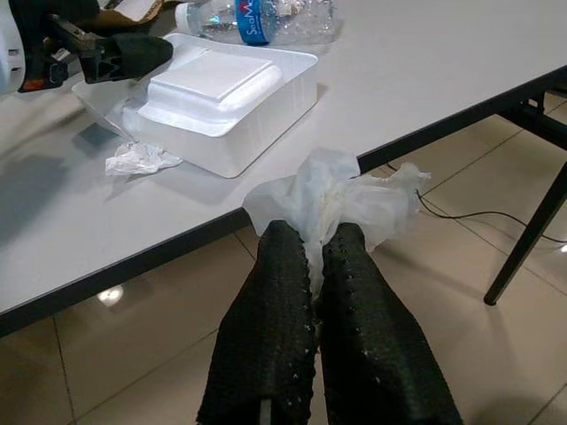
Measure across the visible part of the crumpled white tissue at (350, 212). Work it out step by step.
True size: about 2.9 cm
Edge pixels: (307, 157), (376, 246)
Size in pixels = sqrt((376 - 307)^2 + (246 - 157)^2) = 113 px
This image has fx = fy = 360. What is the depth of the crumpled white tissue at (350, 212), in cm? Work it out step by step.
Distance from the camera = focal length * true size / size in pixels = 360 * 2.9 / 113 = 9.2 cm
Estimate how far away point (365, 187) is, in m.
0.095
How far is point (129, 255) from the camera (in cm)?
18.9
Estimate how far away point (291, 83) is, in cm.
23.6
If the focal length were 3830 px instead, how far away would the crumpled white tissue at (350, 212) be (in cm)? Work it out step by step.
Distance from the camera = focal length * true size / size in pixels = 3830 * 2.9 / 113 = 98.3 cm
